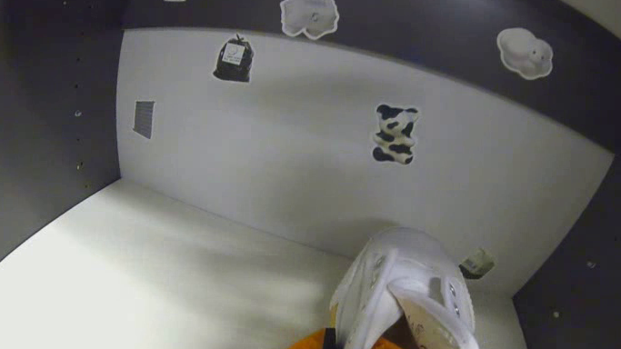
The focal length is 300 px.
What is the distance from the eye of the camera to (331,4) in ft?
0.58

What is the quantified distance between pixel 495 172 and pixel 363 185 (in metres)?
0.11

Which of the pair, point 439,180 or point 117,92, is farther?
point 117,92

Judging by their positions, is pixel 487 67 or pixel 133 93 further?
pixel 133 93

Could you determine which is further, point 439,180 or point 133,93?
point 133,93

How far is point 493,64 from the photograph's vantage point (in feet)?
0.53

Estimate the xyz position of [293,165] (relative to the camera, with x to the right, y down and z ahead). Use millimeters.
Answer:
(-14, -8, 240)

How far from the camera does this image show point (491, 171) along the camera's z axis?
19.4 centimetres

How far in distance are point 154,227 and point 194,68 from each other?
173mm

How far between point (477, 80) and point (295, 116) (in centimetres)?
14.0

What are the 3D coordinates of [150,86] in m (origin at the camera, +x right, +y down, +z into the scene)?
(-0.159, -0.100, 0.244)

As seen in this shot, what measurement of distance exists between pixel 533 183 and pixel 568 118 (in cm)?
6.9

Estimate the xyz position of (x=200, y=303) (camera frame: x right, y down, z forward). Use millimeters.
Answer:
(-87, 108, 190)

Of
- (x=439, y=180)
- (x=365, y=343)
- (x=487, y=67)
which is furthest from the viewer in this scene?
(x=439, y=180)

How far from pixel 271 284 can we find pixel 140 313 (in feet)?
0.37

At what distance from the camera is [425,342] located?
103mm

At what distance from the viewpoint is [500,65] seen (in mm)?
160

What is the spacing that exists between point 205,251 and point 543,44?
0.34 m

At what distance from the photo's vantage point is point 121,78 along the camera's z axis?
0.816ft

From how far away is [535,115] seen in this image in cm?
16.5

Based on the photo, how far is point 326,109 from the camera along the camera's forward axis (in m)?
0.21

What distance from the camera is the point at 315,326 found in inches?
7.48

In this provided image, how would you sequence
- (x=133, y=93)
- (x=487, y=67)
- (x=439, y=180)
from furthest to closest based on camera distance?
(x=133, y=93) > (x=439, y=180) > (x=487, y=67)
